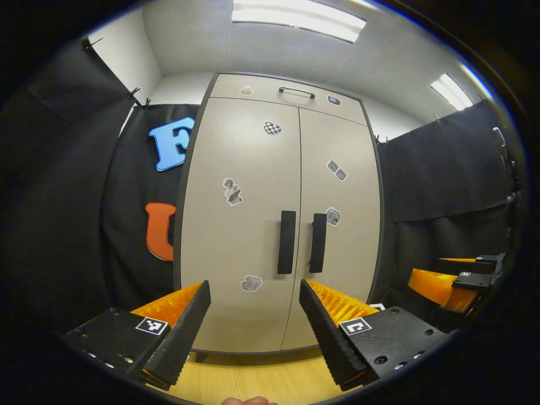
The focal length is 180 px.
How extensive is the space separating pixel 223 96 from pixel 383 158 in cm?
110.3

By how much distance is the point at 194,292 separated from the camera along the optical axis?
4.62 inches

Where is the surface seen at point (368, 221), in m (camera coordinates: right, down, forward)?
(0.244, 0.054, 0.398)

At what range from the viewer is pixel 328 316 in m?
0.082

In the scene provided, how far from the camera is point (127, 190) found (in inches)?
24.91

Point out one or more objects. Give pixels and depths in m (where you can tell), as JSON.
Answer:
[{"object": "drawer", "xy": [284, 93], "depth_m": 0.433}, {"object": "shoe cabinet", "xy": [279, 225], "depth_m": 0.358}, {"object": "floor", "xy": [262, 377]}]

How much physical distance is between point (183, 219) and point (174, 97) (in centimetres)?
131.9

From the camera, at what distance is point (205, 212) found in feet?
1.089

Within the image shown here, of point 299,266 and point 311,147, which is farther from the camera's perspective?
point 311,147

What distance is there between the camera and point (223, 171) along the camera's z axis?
35.1 cm

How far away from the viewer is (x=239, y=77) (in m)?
0.415

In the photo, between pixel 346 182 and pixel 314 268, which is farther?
pixel 346 182

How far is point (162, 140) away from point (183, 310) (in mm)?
919

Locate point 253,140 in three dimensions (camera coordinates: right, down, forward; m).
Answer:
(-0.036, -0.157, 0.377)

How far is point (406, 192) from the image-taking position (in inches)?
33.78

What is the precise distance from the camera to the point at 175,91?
104.1 cm

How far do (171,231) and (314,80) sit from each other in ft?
7.251
